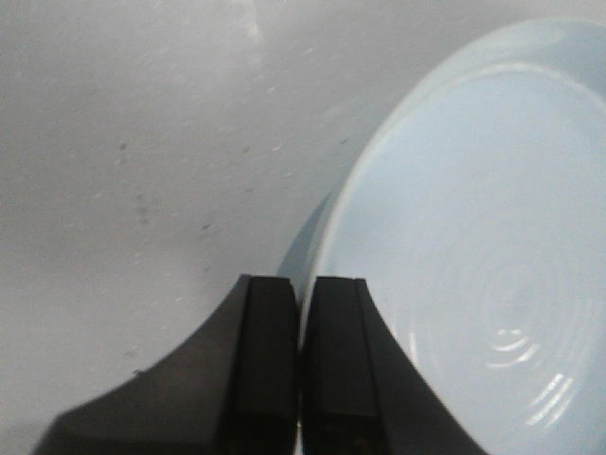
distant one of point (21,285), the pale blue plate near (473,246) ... The pale blue plate near (473,246).
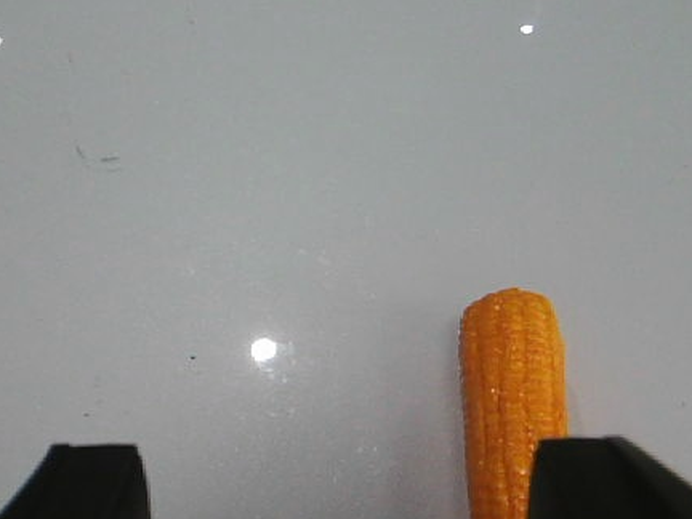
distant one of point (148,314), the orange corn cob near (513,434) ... Point (148,314).
